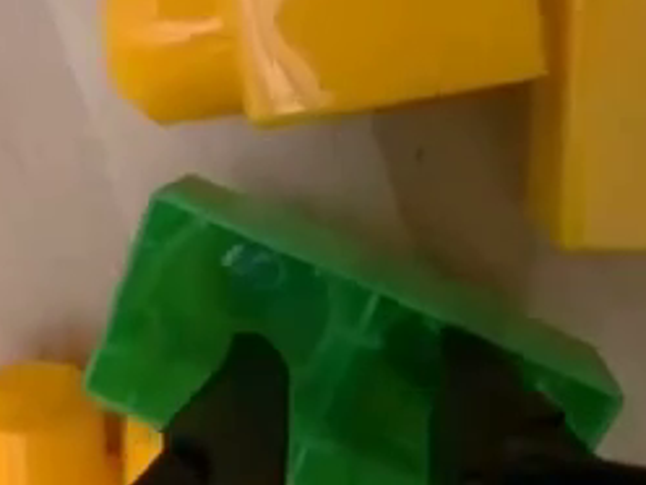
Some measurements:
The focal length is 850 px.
How much distance separates the camera from the point at (240, 457)? Use cm. Roughly is fine.
8 centimeters
Please compare the point at (472, 189) and the point at (178, 277) and say which is nearer to the camera.
the point at (178, 277)
Checking: how far is the point at (506, 152) from my camera right now? Use cm. Roughly is fine.
14 centimeters
What's the distance from my viewpoint to the point at (321, 16)? Use cm. Roughly is fine.
11 centimeters
Give me the range from the camera to the point at (537, 142). Use cm. Roughly is fine.
12 centimeters
how far between the point at (321, 16) and the point at (506, 152)
Use cm. Roughly is fine.
5 centimeters
the depth at the point at (589, 186)? Use cm. Roughly is fine.
11 centimeters
What is the true 3D distance from the point at (589, 186) to the point at (472, 189)? Use cm. Roughly is fine.
3 centimeters
